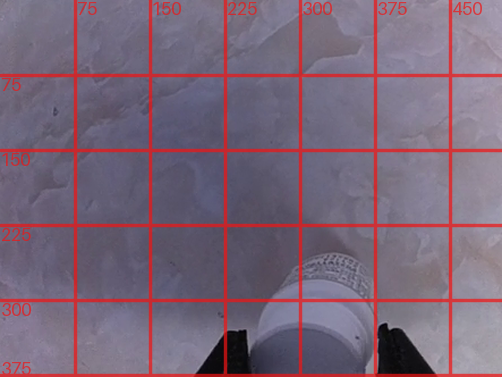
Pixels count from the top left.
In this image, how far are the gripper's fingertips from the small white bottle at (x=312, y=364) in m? roughly 0.014 meters
